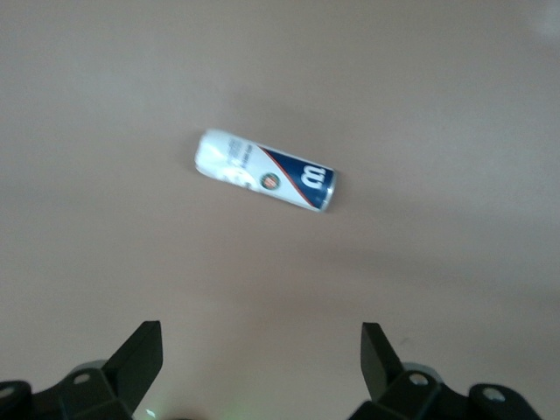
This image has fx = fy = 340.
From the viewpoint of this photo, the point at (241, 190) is 59 centimetres away.
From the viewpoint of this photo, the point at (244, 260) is 61 centimetres away.
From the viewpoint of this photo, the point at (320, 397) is 67 centimetres away.
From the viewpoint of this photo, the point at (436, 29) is 55 centimetres away.
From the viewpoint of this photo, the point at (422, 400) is 10 centimetres away.
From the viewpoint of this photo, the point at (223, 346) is 65 centimetres away.
